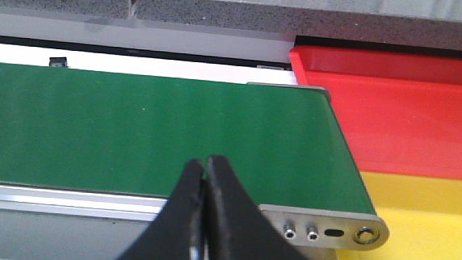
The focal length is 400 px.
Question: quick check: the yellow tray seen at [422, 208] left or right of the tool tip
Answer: Right, judging by the image.

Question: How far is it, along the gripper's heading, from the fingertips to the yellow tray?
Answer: 184 mm from the fingertips.

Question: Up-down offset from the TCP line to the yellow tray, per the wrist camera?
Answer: Nudge it 151 mm down.

